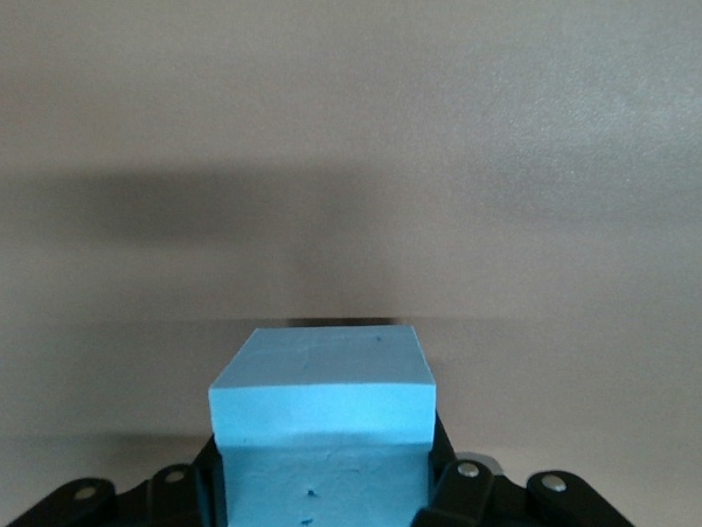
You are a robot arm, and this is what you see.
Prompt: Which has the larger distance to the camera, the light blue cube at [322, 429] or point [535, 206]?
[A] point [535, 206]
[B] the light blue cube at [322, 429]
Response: [A]

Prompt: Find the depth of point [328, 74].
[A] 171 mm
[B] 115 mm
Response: [A]

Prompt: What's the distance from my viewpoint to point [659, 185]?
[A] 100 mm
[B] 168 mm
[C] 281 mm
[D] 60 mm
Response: [B]

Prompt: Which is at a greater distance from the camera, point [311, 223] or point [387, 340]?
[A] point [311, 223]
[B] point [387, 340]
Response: [A]

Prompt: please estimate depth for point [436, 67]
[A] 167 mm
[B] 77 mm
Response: [A]

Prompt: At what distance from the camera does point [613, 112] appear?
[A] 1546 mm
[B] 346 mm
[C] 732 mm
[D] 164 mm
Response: [D]

